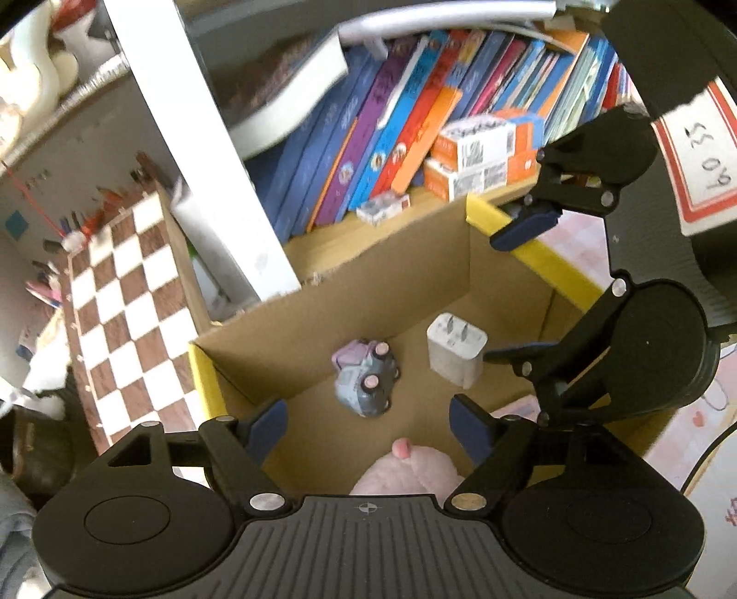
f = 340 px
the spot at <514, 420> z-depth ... 9.6 cm
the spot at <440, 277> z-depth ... 29.1 cm
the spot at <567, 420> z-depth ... 11.7 cm
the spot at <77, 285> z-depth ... 24.0 cm
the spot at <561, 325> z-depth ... 22.2 cm
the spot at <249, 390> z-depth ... 25.9 cm
